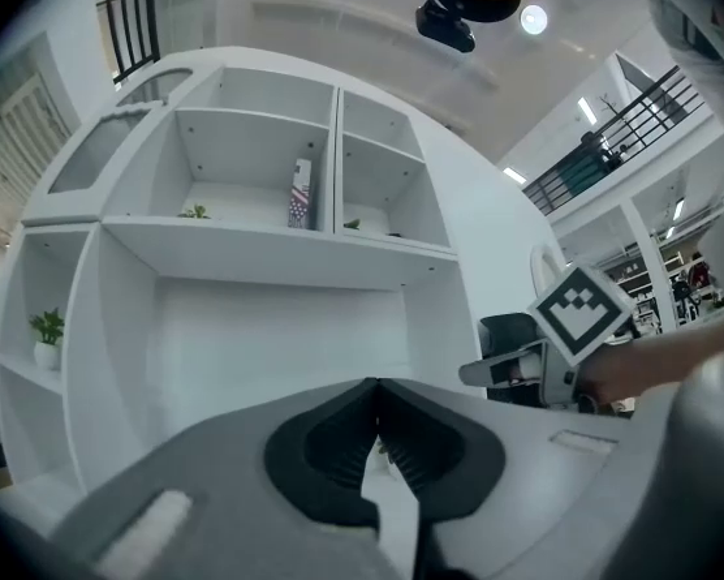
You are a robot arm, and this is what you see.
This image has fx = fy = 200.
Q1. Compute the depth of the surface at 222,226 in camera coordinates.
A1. 9.7 in

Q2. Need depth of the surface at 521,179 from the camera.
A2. 136.7 in

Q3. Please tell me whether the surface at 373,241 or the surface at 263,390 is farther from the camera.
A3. the surface at 263,390

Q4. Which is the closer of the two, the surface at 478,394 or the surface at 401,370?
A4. the surface at 478,394

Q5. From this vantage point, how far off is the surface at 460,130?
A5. 137.6 in

